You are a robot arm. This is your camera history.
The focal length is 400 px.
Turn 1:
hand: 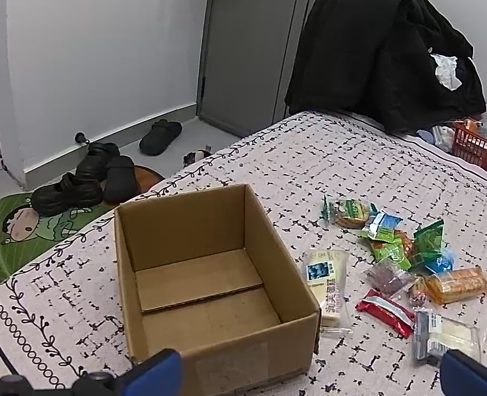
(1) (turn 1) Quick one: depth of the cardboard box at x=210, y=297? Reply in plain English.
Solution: About 42 cm from the camera.
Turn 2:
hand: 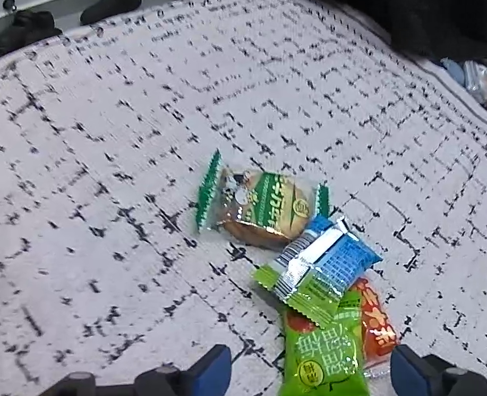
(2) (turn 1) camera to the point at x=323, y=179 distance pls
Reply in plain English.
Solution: The depth is 65 cm.
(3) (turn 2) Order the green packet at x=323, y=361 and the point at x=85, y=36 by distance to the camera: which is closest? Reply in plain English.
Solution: The nearer one is the green packet at x=323, y=361.
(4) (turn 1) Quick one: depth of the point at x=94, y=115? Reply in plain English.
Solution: It's 147 cm away.
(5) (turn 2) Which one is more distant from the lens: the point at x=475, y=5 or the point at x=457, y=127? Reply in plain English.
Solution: Probably the point at x=475, y=5.
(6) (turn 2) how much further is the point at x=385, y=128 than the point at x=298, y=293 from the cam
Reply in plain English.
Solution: The point at x=385, y=128 is farther by 15 cm.
